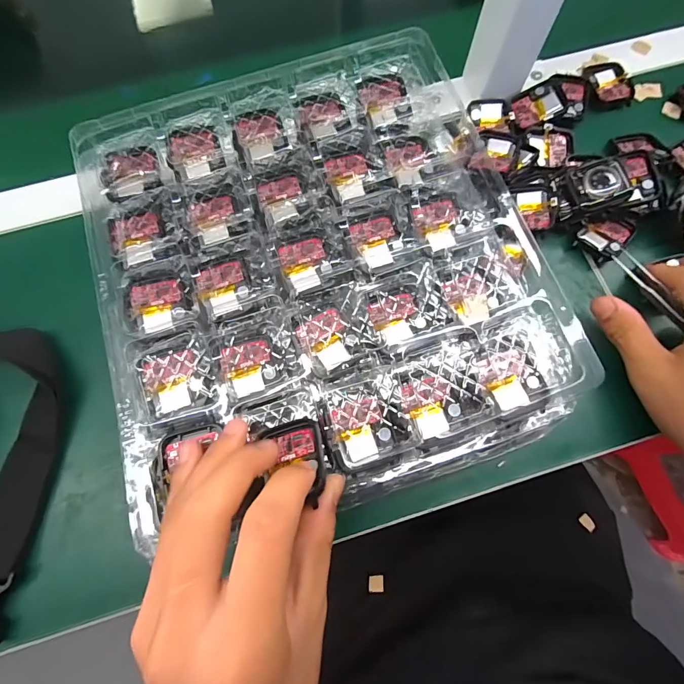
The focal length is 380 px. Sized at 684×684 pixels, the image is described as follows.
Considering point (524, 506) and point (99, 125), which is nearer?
point (99, 125)

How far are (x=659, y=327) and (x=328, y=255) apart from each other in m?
0.251

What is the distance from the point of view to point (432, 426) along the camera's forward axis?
0.225 m

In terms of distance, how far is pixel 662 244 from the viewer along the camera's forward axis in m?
0.298

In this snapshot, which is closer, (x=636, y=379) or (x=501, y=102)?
(x=636, y=379)

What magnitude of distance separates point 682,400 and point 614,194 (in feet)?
0.506

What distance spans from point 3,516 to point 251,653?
23.0 centimetres

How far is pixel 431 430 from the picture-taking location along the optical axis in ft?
0.736

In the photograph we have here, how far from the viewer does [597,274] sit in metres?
0.299

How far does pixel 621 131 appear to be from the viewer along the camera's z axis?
33.6 centimetres

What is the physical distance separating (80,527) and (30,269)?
261 millimetres

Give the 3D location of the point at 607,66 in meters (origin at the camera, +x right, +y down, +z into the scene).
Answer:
(0.244, -0.253, 0.348)

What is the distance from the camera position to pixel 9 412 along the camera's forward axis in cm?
27.2

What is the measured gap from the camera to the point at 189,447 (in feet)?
0.633

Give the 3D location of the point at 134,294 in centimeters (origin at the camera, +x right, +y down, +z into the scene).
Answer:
(-13.3, -3.0, 24.1)

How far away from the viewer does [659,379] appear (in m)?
0.237

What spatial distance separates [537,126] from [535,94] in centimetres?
3.5

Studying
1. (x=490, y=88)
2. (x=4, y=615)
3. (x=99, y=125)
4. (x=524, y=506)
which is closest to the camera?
(x=4, y=615)

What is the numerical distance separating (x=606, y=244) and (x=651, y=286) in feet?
0.153

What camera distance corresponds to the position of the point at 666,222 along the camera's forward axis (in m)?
0.290

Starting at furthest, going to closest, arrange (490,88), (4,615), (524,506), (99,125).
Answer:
(524,506) → (490,88) → (99,125) → (4,615)

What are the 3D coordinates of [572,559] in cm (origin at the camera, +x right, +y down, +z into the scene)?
(21.5, 20.4, 35.4)

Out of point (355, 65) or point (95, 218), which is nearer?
point (95, 218)
